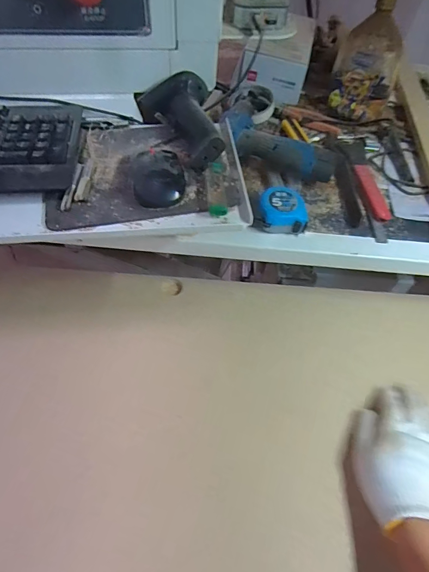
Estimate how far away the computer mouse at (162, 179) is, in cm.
44.4
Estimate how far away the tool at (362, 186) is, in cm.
62.6
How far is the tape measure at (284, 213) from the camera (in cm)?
55.4
